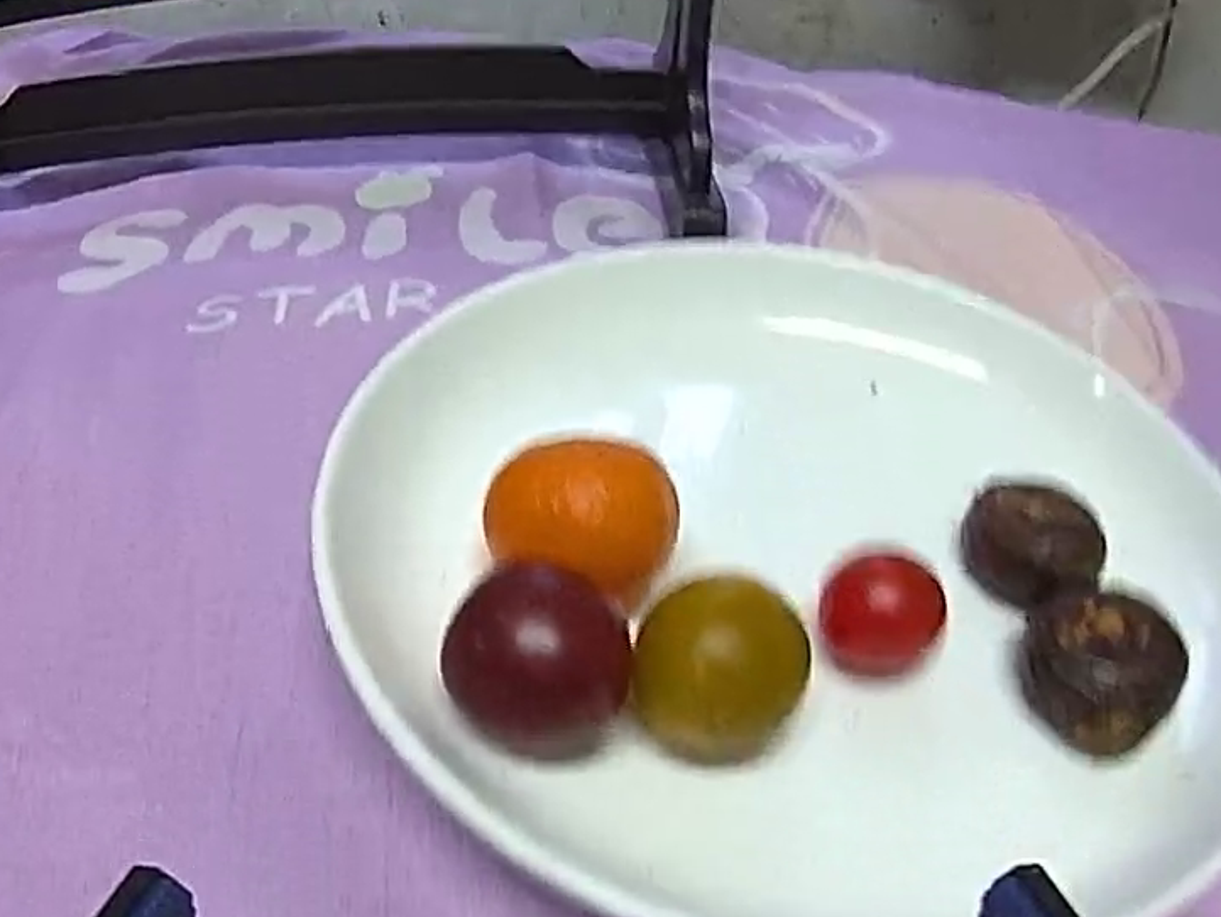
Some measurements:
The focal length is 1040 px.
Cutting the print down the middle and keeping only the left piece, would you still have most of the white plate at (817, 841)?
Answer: no
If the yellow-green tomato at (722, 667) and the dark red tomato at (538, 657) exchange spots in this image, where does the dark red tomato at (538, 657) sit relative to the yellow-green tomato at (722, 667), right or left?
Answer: right
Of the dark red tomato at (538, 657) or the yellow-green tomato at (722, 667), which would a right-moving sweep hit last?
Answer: the yellow-green tomato
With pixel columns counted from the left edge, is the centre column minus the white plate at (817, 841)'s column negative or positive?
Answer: negative
